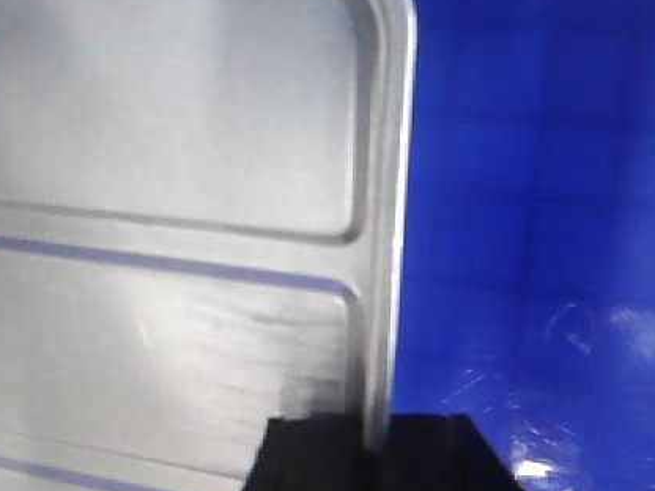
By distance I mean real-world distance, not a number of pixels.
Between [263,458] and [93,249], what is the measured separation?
0.07 m

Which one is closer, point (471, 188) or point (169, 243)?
point (169, 243)

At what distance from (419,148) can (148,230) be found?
137 millimetres

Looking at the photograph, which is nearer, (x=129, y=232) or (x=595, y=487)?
(x=129, y=232)

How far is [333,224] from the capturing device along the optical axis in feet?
0.44

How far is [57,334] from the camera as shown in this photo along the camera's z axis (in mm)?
155

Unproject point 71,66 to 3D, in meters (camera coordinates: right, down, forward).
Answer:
(-0.046, -0.033, 0.145)

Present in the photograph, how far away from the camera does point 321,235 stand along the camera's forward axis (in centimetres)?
13.5

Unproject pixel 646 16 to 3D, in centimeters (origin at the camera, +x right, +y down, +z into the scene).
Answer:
(10.9, -7.8, 26.5)

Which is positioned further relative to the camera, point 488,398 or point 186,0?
point 488,398

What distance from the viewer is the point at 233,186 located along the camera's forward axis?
139mm

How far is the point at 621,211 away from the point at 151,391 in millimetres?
177

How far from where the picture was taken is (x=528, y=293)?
0.26 m

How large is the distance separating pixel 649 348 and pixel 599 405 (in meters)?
0.03

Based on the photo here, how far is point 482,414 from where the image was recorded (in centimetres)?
26.6

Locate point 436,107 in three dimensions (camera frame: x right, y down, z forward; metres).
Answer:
(0.037, -0.047, 0.265)

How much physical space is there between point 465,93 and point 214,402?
0.524 ft

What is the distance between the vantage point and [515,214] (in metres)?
0.25

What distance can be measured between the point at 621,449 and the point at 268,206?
0.18m

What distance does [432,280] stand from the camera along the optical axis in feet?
0.85

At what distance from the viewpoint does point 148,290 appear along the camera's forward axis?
148mm
